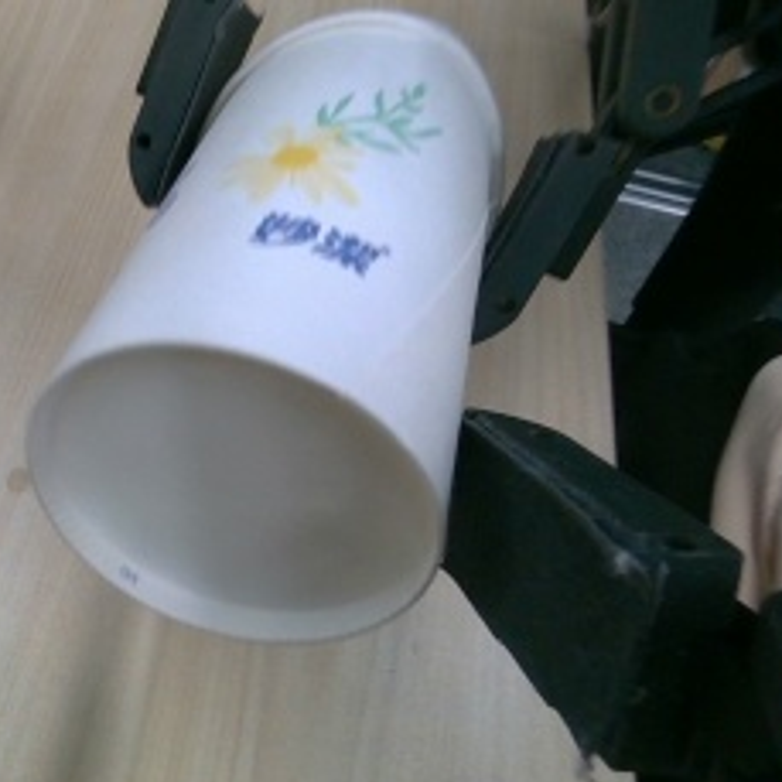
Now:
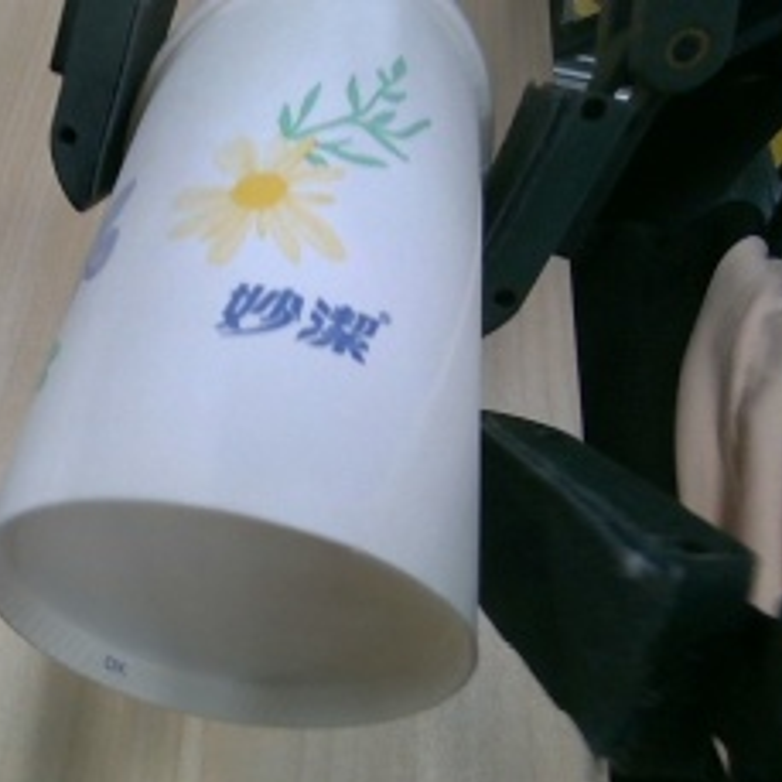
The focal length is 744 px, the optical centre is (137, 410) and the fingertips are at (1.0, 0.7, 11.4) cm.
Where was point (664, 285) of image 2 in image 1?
[700, 394]
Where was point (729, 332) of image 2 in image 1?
[763, 444]
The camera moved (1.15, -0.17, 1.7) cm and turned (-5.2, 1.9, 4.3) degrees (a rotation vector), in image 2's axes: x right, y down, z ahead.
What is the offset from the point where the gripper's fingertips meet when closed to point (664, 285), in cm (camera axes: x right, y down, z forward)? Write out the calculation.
In image 1: (700, 394)
Lens distortion: small
Without the rotation = (700, 394) rotated by (5.2, -1.9, -4.3) degrees = (661, 287)
Shift in x = 661 - 664 = -3 px, too small to triangulate
Depth ≈ 27.4 cm
Right of the camera ≈ 19.6 cm
Down from the camera ≈ -4.7 cm
Offset = (right, down, depth) - fingertips = (19.6, -4.7, 27.4) - (1.0, 0.7, 11.4) = (18.6, -5.4, 16.0) cm
Between the fingers? no
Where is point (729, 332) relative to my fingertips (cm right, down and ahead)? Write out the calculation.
In image 1: (763, 444)
Lens distortion: small
Without the rotation = (763, 444) rotated by (5.2, -1.9, -4.3) degrees = (722, 331)
Shift in x = 722 - 729 = -7 px, too small to triangulate
Depth ≈ 24.8 cm
Right of the camera ≈ 20.0 cm
Down from the camera ≈ -2.6 cm
Offset = (right, down, depth) - fingertips = (20.0, -2.6, 24.8) - (1.0, 0.7, 11.4) = (19.0, -3.3, 13.4) cm
Between the fingers? no
